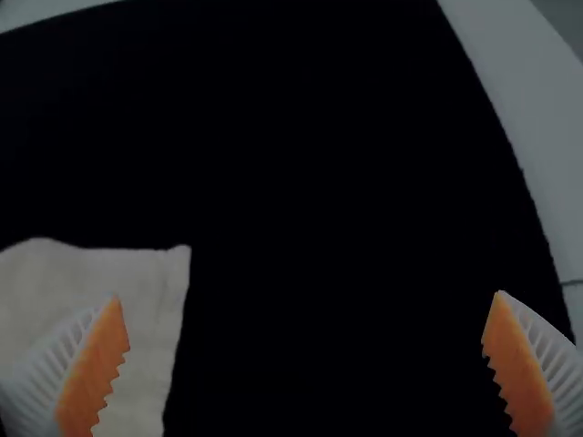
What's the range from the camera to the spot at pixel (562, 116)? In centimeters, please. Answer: Close to 44.8 cm.
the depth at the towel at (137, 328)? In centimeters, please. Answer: I'd say 32.0 cm.
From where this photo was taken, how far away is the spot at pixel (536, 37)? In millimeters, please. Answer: Around 547 mm.
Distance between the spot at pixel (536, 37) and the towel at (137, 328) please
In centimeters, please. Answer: Best guess: 57.6 cm.
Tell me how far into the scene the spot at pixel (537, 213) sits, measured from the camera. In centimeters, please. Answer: 37.7 cm.
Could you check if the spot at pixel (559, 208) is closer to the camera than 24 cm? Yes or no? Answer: no
